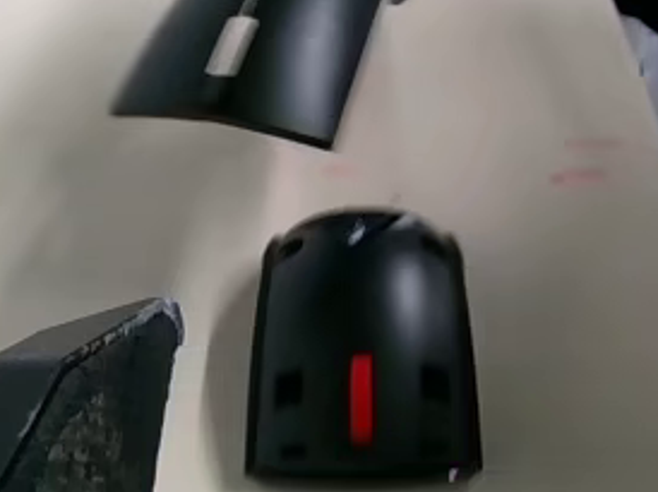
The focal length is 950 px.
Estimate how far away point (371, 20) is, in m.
0.258
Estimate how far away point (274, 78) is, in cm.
22.4
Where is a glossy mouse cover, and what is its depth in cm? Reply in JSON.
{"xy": [366, 349], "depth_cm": 23.6}
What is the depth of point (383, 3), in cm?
26.6
